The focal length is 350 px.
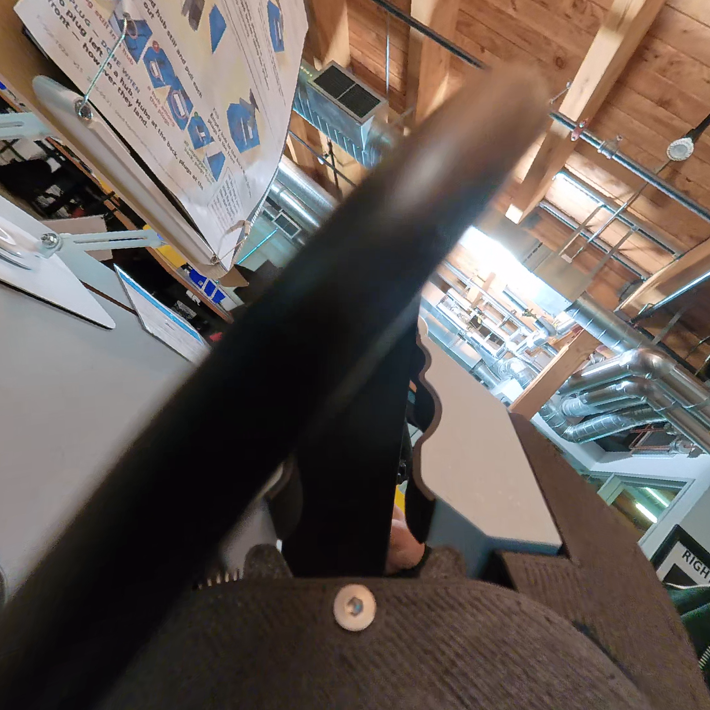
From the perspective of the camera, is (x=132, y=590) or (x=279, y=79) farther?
(x=279, y=79)

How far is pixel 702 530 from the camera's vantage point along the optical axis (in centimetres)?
242.9

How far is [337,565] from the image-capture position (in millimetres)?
131

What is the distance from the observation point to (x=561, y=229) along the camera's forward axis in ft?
10.733

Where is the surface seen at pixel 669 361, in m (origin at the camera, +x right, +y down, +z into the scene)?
(2.039, 0.056, 2.257)

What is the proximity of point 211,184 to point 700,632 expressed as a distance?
59.4cm

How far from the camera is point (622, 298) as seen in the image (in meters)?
3.111

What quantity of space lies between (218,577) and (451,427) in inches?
2.26

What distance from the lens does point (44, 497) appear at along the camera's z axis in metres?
0.163

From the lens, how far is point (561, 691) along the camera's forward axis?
4.1 cm

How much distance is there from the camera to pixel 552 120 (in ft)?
7.393

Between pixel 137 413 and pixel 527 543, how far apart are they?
32.2cm

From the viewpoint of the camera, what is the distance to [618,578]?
5.5 centimetres

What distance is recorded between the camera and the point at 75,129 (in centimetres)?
25.2

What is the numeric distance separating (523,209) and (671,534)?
2.845 meters

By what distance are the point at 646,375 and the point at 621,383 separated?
1.100 ft

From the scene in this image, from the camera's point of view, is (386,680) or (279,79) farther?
(279,79)

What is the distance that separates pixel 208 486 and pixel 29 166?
202.82 inches

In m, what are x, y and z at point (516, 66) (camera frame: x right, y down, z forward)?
(1.165, -2.058, 2.607)

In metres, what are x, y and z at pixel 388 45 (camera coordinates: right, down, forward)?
(0.312, -2.770, 3.305)
